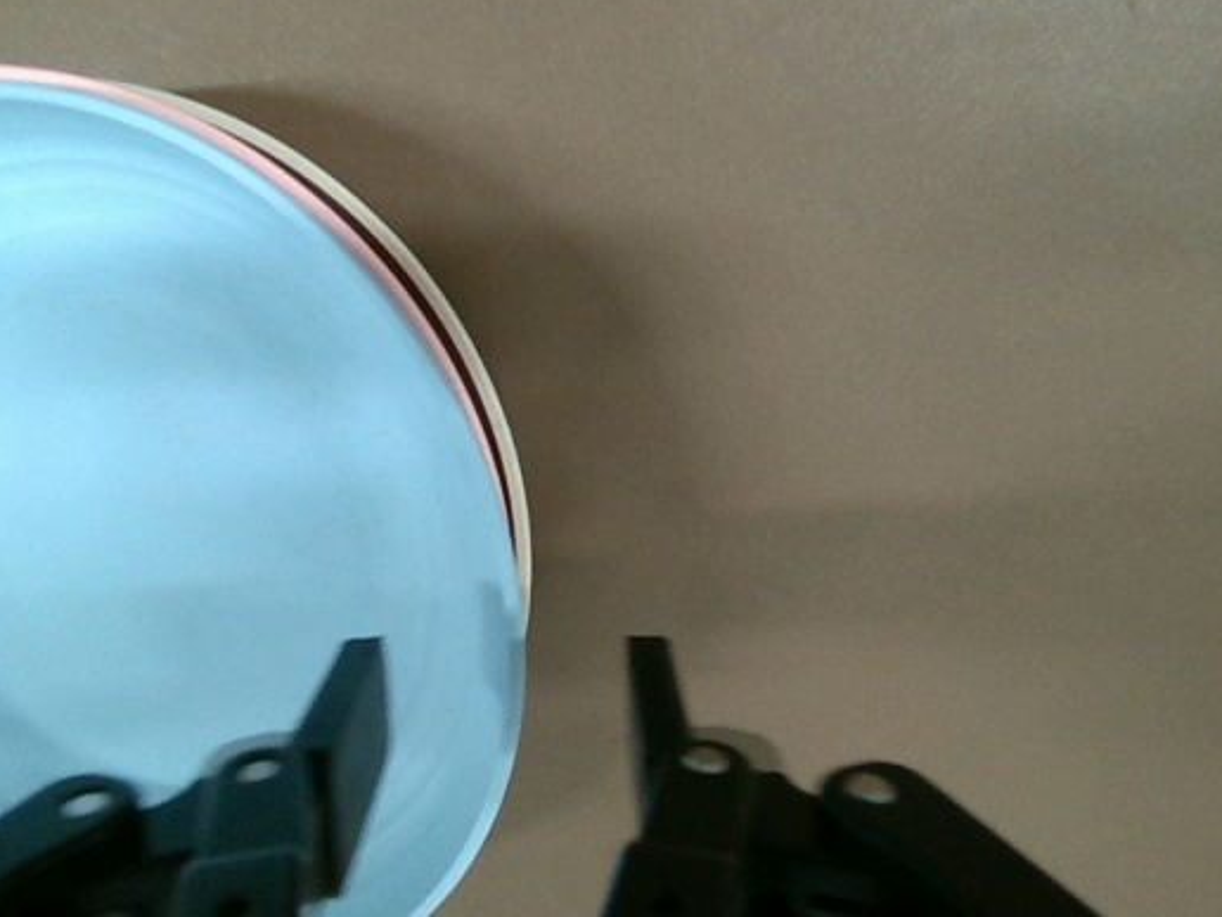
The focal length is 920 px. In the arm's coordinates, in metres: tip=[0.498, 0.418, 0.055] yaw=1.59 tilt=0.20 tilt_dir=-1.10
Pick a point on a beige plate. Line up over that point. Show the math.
Beige plate: pixel (413, 264)
Spot straight below the gripper: (517, 654)
Offset right in the image ~ -0.020 m
Offset up in the image ~ 0.073 m
Image right, in the arm's axes = (cos(yaw), sin(yaw)) = (cos(1.59), sin(1.59)) = (-0.019, 1.000)
Image up, in the arm's axes = (-sin(yaw), cos(yaw)) = (-1.000, -0.019)
Move = offset right * image right + offset up * image up = -0.020 * (-0.019, 1.000) + 0.073 * (-1.000, -0.019) = (-0.073, -0.021) m
Goal = tip + move = (0.498, 0.418) + (-0.073, -0.021) = (0.425, 0.397) m
Length of the move = sqrt((-0.073)**2 + (-0.021)**2) = 0.076 m
Lined up to begin with (within 0.02 m)? 0.076 >= 0.02, so no
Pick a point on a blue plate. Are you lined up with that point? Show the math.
Blue plate: pixel (110, 491)
Spot straight below the gripper: (517, 654)
Offset right in the image ~ -0.101 m
Offset up in the image ~ 0.019 m
Image right, in the arm's axes = (cos(yaw), sin(yaw)) = (cos(1.59), sin(1.59)) = (-0.019, 1.000)
Image up, in the arm's axes = (-sin(yaw), cos(yaw)) = (-1.000, -0.019)
Move = offset right * image right + offset up * image up = -0.101 * (-0.019, 1.000) + 0.019 * (-1.000, -0.019) = (-0.017, -0.101) m
Goal = tip + move = (0.498, 0.418) + (-0.017, -0.101) = (0.481, 0.317) m
Length of the move = sqrt((-0.017)**2 + (-0.101)**2) = 0.102 m
Lined up (within 0.02 m)? 0.102 >= 0.02, so no
